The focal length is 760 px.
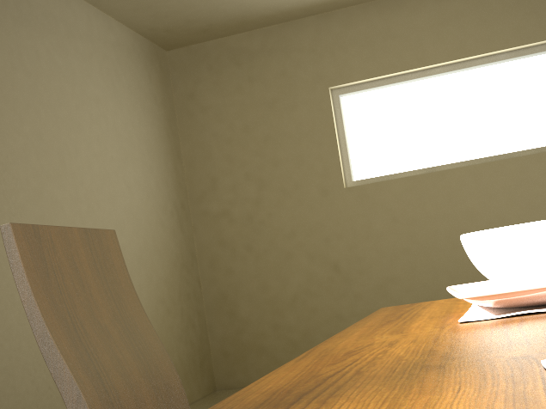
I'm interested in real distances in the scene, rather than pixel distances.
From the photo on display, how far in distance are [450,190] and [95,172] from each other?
2.77 meters

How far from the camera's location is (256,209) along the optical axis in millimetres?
6475

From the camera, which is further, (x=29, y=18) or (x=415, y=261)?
(x=415, y=261)

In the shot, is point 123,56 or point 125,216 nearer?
point 125,216

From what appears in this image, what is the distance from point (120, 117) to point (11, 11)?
131 centimetres

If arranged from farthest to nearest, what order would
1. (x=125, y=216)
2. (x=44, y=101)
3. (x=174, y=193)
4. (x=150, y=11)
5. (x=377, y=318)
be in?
(x=174, y=193) > (x=150, y=11) > (x=125, y=216) > (x=44, y=101) > (x=377, y=318)

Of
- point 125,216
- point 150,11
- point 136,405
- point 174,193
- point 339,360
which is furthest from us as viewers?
point 174,193

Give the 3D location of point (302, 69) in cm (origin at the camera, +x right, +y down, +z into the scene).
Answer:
(24, -113, 644)

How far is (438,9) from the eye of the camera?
6158 mm

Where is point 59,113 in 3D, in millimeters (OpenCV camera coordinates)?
(-1328, -563, 4787)

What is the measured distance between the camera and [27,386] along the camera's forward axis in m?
3.95

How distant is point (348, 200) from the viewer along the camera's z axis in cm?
627

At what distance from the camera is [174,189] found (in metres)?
6.37

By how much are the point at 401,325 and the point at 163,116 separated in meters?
5.56

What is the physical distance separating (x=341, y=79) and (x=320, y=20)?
0.53 m

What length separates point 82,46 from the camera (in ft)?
17.2

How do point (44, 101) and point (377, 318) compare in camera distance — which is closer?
point (377, 318)

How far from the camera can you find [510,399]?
0.44m

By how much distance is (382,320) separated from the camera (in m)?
1.19

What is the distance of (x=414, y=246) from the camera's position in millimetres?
6105

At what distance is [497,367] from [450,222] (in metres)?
5.61

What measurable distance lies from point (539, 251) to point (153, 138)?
5.39 meters

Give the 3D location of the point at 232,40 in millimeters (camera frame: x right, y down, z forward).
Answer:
(-346, -1398, 6615)
